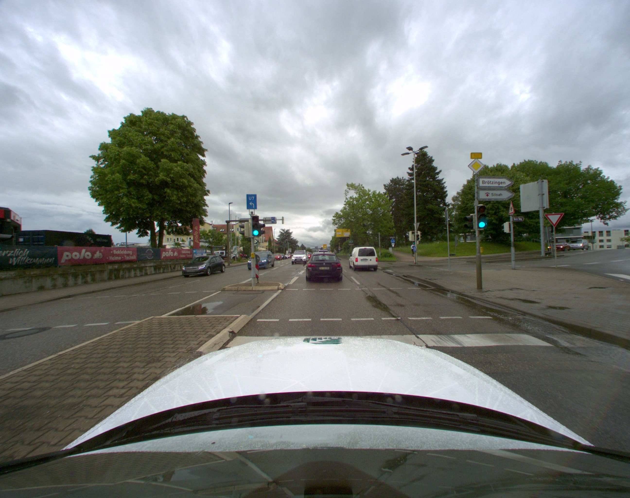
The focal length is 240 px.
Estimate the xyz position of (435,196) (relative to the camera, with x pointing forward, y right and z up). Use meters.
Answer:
(46.73, 23.11, 9.99)

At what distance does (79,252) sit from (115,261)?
2.27 m

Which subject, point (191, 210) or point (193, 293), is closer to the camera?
point (193, 293)

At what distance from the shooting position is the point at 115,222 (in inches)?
994

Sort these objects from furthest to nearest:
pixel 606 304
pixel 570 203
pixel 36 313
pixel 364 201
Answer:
pixel 570 203, pixel 364 201, pixel 36 313, pixel 606 304

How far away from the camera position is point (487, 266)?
16337mm

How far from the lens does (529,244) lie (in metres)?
44.8

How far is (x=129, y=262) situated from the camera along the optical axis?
16.2 metres

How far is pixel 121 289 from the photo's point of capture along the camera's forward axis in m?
11.5

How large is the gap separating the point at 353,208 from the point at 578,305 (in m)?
37.6

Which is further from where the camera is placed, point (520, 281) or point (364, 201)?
point (364, 201)

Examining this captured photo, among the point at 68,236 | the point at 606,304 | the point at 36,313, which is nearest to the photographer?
the point at 606,304

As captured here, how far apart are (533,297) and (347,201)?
39420mm

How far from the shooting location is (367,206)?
128ft

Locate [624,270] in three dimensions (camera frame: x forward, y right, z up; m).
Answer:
(11.57, 14.99, -1.09)

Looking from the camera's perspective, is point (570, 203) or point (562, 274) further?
point (570, 203)

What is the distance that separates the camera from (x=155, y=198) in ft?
77.6

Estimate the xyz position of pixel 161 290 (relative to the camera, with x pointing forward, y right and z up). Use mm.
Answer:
(10170, -6807, -1847)

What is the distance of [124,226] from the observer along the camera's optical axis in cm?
2474

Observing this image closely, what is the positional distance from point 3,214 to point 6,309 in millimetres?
23985

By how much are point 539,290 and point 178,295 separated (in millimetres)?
12443

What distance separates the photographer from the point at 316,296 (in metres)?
7.73

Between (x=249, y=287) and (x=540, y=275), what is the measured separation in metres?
13.0
